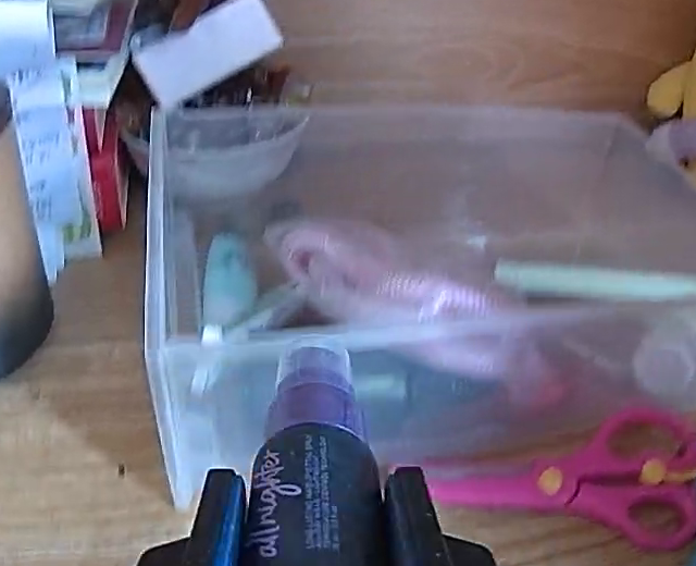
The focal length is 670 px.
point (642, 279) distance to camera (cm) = 29.6
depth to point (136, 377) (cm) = 27.1
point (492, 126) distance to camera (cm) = 33.9
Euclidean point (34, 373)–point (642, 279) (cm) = 28.0
